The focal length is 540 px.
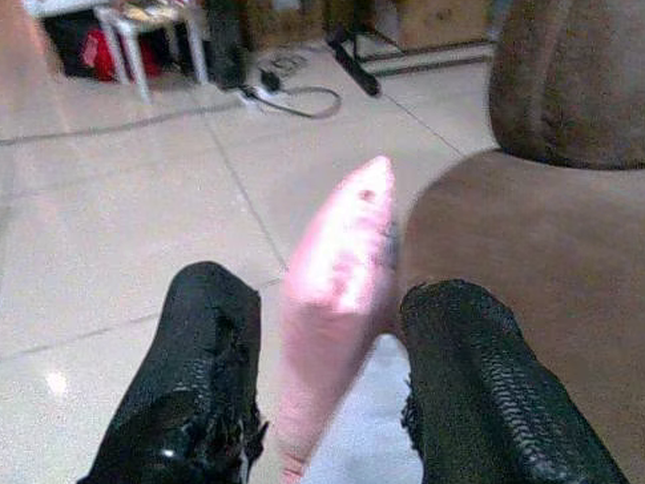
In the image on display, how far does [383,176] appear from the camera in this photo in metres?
0.676

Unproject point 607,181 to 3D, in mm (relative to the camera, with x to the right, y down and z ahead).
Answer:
(296, -63, 582)

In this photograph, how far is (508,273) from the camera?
479 mm

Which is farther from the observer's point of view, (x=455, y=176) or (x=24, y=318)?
(x=24, y=318)

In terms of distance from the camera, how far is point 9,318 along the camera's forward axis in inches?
39.44

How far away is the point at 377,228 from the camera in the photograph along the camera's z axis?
61.6 cm

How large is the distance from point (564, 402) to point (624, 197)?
1.846 feet

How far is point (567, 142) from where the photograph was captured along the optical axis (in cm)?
61.4

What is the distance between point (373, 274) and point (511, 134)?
0.242 m

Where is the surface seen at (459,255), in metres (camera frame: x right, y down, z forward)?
(0.128, 0.014, 0.515)

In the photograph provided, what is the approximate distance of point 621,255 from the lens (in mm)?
475

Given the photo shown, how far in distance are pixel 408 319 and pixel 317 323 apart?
441mm

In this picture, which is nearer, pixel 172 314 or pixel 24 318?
pixel 172 314

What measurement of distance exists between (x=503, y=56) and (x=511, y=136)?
0.298 feet

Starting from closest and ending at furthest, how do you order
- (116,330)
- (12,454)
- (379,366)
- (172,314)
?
1. (172,314)
2. (379,366)
3. (12,454)
4. (116,330)

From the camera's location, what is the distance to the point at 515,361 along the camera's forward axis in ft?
0.226

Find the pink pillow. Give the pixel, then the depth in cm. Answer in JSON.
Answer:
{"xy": [338, 294], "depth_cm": 52.5}

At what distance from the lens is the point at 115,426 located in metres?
0.062
